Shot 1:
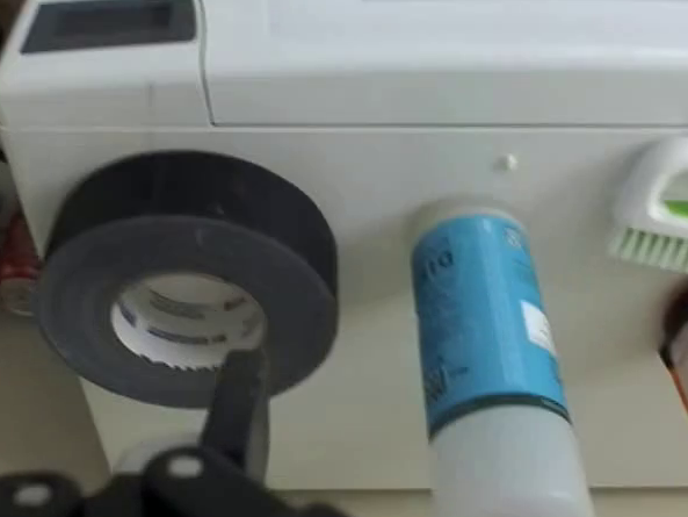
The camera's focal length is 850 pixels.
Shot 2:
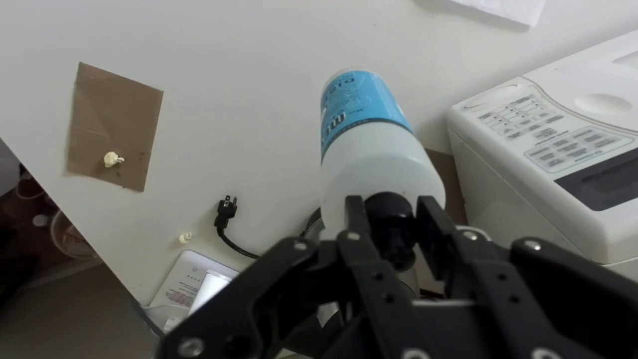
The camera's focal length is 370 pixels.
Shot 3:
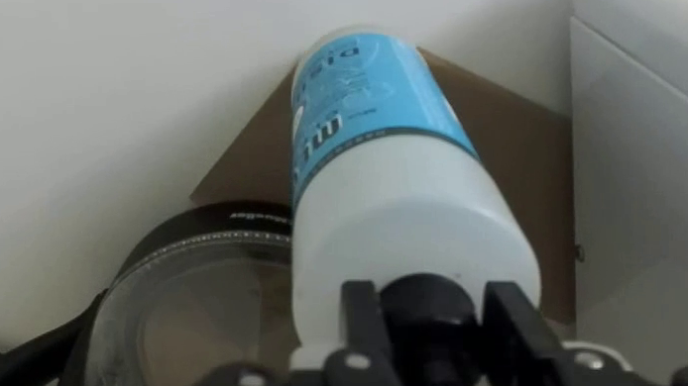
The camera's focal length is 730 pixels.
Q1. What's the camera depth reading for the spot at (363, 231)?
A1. 17.4 cm

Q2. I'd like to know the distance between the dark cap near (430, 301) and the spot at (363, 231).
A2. 2.4 cm

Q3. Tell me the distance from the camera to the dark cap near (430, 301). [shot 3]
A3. 16.4 cm

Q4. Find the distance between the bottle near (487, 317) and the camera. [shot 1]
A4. 37.4 cm

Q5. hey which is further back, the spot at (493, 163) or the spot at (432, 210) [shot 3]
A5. the spot at (493, 163)

